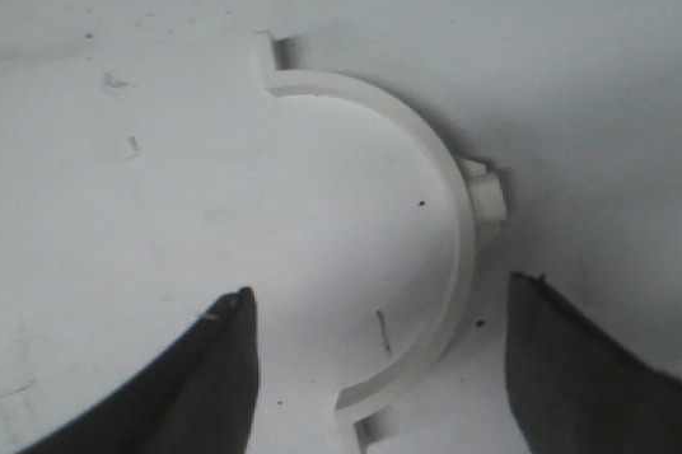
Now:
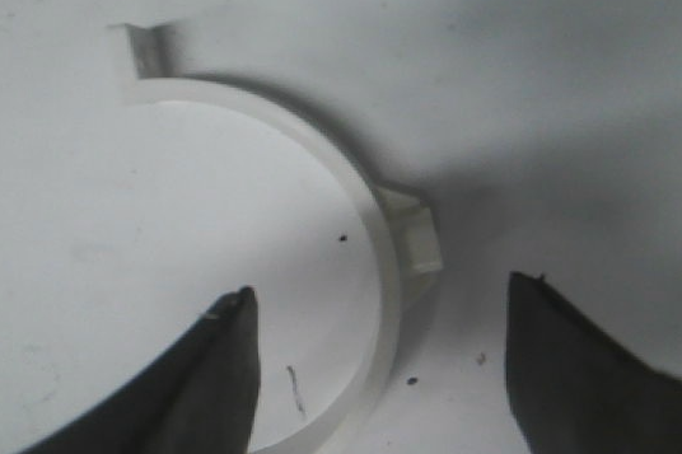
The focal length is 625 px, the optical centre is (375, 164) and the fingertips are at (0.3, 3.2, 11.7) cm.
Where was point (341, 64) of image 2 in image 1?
[424, 66]
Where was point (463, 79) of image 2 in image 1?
[516, 77]
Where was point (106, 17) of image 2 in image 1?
[245, 32]
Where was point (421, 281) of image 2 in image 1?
[489, 228]
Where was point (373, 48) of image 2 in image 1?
[447, 55]
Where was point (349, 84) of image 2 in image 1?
[430, 81]
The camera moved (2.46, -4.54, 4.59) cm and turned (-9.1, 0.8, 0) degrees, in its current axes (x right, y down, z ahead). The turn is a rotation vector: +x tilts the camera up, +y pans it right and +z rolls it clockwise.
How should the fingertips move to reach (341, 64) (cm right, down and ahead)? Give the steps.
Same point in image 1: (424, 66)
Lens distortion: small
Corrected for the turn = (424, 66) rotated by (9.1, -0.8, 0) degrees = (417, -39)
Parallax in y = -39 - 64 = -103 px
Pixels from centre = -39 - 164 = -203 px
Depth = (focal length × move down - pixels from centre × move ahead) / parallax = (625 × (-4.54) - (-203) × 4.59) / (-103) = (-2837.5 - (-931.77)) / (-103) = -1905.73 / (-103) = 18.5 cm
Right of the camera = (x - centre x) × depth / focal length = (341 - 375) × 18.5 / 625 = -1.0 cm
Down from the camera = (y - centre y) × depth / focal length = (64 - 164) × 18.5 / 625 = -3.0 cm
From the fingertips = (right, down, depth) - fingertips = (-1.0, -3.0, 18.5) - (0.3, 3.2, 11.7) = (-1.3, -6.2, 6.8) cm
Between the fingers? no
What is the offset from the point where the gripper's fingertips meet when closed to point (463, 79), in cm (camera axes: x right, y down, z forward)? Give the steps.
Same point in image 1: (516, 77)
Lens distortion: small
Corrected for the turn = (516, 77) rotated by (9.1, -0.8, 0) degrees = (512, -27)
Parallax in y = -27 - 79 = -106 px
Pixels from centre = -27 - 164 = -191 px
Depth = (focal length × move down - pixels from centre × move ahead) / parallax = (625 × (-4.54) - (-191) × 4.59) / (-106) = (-2837.5 - (-876.69)) / (-106) = -1960.81 / (-106) = 18.5 cm
Right of the camera = (x - centre x) × depth / focal length = (463 - 375) × 18.5 / 625 = 2.6 cm
Down from the camera = (y - centre y) × depth / focal length = (79 - 164) × 18.5 / 625 = -2.5 cm
From the fingertips = (right, down, depth) - fingertips = (2.6, -2.5, 18.5) - (0.3, 3.2, 11.7) = (2.3, -5.7, 6.8) cm
Between the fingers? no
